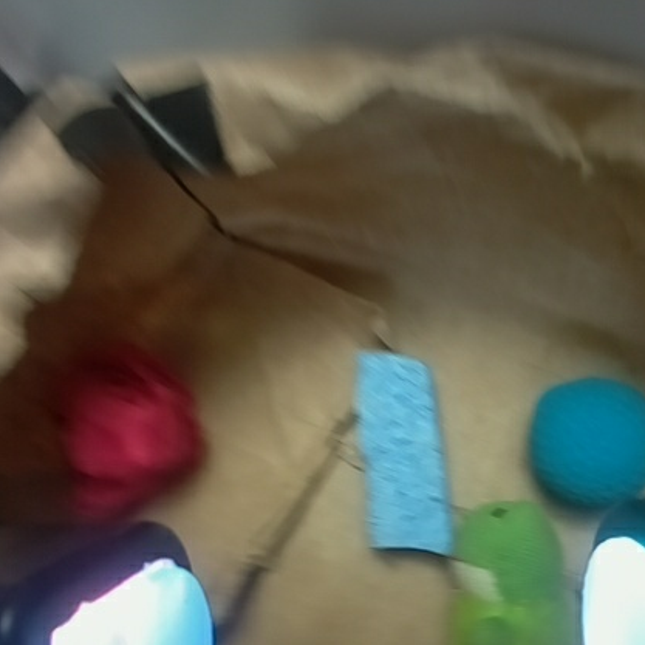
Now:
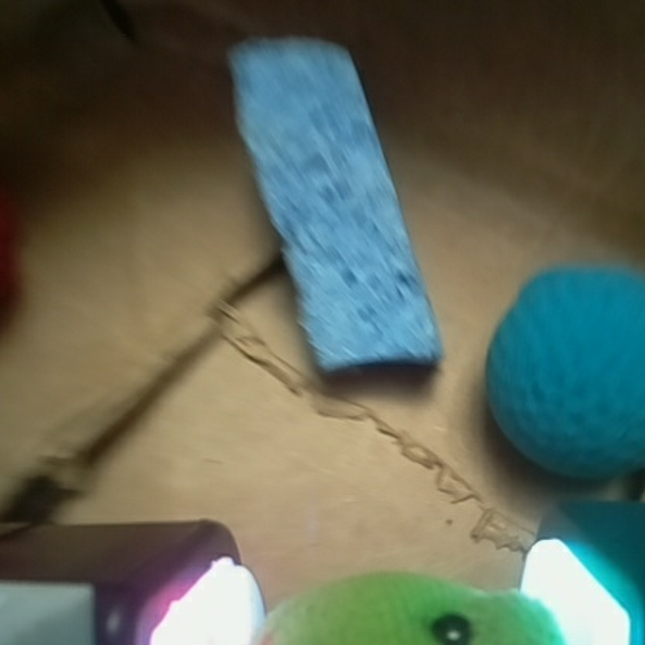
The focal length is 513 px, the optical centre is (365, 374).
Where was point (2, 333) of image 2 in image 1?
[202, 472]
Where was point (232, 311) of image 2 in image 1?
[342, 438]
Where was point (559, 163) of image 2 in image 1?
[548, 299]
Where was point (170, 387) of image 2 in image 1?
[313, 495]
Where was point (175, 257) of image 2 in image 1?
[298, 406]
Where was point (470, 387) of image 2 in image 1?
[502, 470]
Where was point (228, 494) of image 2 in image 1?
[359, 558]
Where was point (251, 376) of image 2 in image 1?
[360, 481]
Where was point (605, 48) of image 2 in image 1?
[567, 232]
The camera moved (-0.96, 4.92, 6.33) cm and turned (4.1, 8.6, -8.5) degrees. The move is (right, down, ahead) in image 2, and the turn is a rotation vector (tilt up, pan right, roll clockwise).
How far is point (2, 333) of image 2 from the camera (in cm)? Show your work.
In image 1: (202, 472)
Lens distortion: too large to triangulate
Estimated depth ≈ 11.7 cm
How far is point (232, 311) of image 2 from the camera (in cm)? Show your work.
In image 1: (342, 438)
Lens distortion: small
Corrected for the turn = (342, 438) rotated by (-4.1, -8.6, 8.5) degrees = (251, 467)
Shift in y = 467 - 311 = 156 px
Pixels from centre = 467 - 374 = 93 px
Depth = (focal length · move down - pixels from centre · move ahead) / shift = (513 · 4.92 - 93 · 6.33) / 156 = (2523.96 - 588.69) / 156 = 1935.27 / 156 = 12.4 cm
